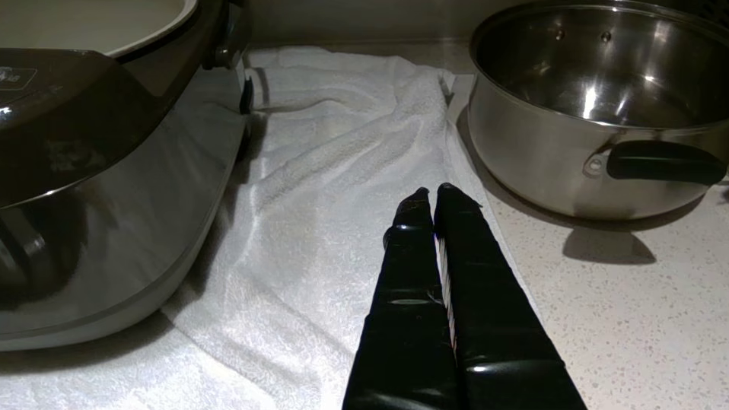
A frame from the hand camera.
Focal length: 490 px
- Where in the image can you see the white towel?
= (x=336, y=171)
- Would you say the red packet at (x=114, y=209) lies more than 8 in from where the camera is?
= Red packet not visible
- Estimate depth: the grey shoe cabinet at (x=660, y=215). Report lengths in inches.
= Not found
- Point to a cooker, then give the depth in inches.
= (x=55, y=179), 9.7 in
